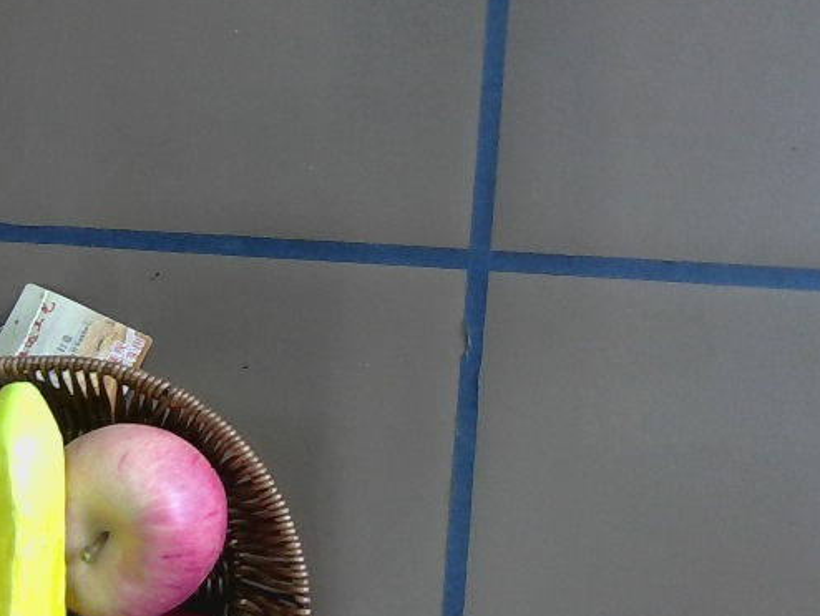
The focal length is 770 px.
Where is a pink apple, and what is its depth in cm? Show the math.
Position in the image: (146, 495)
Edges: (68, 524), (227, 522)
Apparent size = √((227 − 68)² + (524 − 522)²) = 159 px
True size ≈ 6.5 cm
Distance = focal length × true size ÷ apparent size = 770 × 6.5 ÷ 159 = 31.5 cm
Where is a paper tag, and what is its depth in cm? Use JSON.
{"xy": [47, 324], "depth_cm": 38.4}
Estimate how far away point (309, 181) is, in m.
0.380
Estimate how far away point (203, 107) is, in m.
0.387
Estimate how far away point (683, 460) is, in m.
0.361
